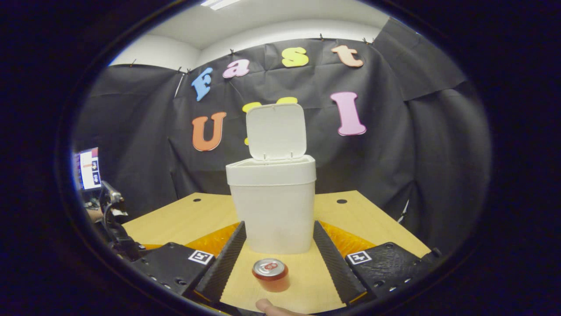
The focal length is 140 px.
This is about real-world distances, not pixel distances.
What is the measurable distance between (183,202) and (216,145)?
493 mm

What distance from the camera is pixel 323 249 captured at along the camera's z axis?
0.102 m

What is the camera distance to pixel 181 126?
899 mm

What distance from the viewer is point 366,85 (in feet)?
2.022

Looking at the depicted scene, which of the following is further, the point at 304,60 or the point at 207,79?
the point at 207,79

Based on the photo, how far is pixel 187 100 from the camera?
88.5 centimetres

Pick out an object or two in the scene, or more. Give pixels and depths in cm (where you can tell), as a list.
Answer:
- red pop can [271,274]
- white garbage bin [273,206]: 28.2 cm

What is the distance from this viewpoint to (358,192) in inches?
29.38

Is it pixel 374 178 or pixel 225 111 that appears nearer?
pixel 374 178

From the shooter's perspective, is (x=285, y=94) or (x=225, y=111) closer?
(x=285, y=94)

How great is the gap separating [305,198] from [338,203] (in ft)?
1.458

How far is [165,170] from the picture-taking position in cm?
84.1

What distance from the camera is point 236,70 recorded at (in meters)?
0.818

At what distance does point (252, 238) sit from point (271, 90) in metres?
0.886

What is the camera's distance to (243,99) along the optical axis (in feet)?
2.707

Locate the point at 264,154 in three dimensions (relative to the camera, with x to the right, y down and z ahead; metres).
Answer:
(-0.056, -0.032, 0.470)

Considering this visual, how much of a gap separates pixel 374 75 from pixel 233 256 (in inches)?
43.18

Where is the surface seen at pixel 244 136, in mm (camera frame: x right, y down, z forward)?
(-231, -191, 843)
